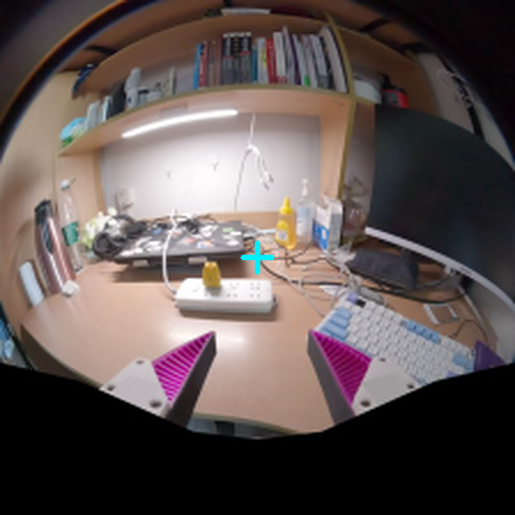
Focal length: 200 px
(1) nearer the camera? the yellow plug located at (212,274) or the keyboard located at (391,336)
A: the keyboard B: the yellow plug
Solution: A
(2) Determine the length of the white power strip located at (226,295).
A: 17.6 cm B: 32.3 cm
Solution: A
